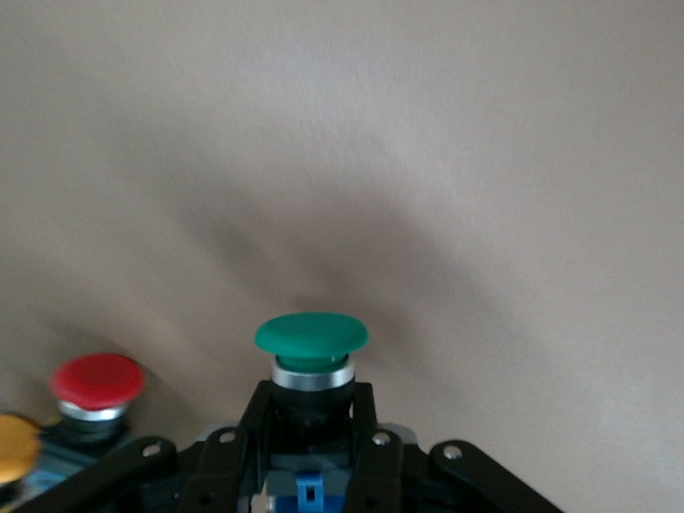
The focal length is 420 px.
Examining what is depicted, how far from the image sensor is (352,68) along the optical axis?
188 mm

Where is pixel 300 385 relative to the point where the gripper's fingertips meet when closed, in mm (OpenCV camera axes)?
(-4, -18, -28)

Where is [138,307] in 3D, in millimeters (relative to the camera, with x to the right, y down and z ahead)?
(-106, 25, 212)

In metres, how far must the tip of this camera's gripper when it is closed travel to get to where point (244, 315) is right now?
0.070

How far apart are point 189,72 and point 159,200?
0.203 ft

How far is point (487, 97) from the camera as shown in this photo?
0.190 m

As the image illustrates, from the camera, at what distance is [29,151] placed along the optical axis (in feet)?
0.649

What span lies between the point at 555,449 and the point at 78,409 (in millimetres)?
246

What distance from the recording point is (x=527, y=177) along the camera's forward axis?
197 mm

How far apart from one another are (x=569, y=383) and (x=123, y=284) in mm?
238

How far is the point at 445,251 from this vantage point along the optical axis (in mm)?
204

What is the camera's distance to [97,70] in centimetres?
19.0

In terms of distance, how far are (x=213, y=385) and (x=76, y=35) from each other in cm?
18.1

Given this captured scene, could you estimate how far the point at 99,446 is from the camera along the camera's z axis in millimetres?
206

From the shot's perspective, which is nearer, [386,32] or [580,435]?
[386,32]

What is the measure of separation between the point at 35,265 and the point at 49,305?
2.1cm

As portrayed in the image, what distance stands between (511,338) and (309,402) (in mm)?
124

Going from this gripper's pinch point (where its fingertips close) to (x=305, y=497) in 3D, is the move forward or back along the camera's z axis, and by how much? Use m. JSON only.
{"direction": "back", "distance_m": 0.033}

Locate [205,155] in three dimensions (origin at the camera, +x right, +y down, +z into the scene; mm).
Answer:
(-66, -49, 197)

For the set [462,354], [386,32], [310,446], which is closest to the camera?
[310,446]

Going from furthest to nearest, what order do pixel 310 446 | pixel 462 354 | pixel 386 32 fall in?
pixel 462 354 > pixel 386 32 > pixel 310 446

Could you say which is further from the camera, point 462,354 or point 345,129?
point 462,354

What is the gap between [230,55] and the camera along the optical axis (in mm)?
188

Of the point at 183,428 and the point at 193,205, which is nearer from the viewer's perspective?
the point at 193,205

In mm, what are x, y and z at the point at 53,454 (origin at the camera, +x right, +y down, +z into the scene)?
(-142, 96, 200)

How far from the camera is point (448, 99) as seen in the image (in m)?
0.190

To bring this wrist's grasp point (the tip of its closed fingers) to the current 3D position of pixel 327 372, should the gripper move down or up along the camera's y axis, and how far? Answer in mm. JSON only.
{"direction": "up", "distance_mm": 22}
